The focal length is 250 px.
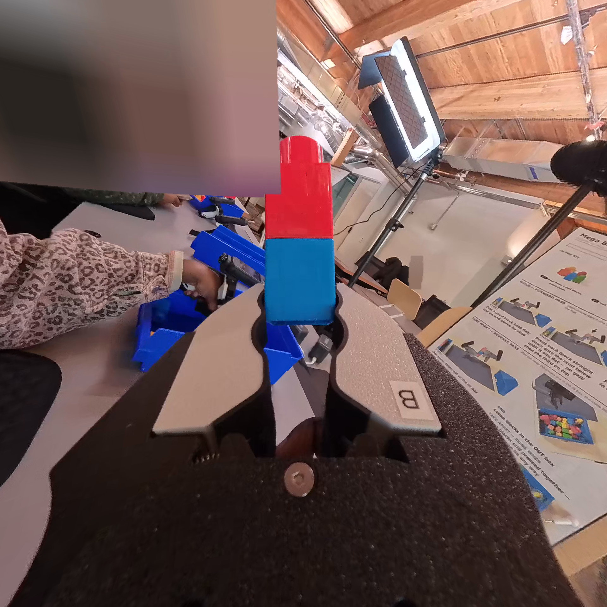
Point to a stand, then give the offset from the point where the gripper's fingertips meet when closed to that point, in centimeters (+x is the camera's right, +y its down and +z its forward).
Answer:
(393, 224), offset (29.8, -24.9, 69.1)

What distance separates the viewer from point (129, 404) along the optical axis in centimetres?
6.7

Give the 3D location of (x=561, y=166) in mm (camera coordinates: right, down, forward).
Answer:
(1290, -688, 1276)

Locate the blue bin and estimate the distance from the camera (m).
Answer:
(164, 335), 0.377 m

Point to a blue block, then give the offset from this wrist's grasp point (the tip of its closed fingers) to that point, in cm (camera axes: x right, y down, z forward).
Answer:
[299,279], offset (0.0, -0.2, -3.0)

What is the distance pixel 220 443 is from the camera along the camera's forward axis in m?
0.06

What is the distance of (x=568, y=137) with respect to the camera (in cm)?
310.2

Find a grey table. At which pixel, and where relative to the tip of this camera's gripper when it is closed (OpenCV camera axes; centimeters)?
[98, 368], offset (-30.4, 10.5, 23.6)

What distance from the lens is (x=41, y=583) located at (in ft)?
0.13

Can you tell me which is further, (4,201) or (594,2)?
(594,2)

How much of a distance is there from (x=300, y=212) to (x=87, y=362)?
1.416 feet

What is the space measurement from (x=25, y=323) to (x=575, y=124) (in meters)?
4.78

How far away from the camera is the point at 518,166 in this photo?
2.82m

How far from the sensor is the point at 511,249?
14.240ft

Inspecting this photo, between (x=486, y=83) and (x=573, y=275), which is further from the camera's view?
(x=486, y=83)

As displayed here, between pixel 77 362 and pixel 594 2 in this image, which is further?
pixel 594 2

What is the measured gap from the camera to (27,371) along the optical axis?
0.31 meters

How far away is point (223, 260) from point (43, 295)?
25.4 centimetres

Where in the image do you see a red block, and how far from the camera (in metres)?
(300, 197), 0.117 metres

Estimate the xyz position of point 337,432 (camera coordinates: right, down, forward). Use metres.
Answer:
(0.010, 0.040, 0.078)

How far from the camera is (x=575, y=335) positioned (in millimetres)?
382

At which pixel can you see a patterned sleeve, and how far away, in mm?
(65,279), 332 mm

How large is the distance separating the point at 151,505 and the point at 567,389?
1.680 feet
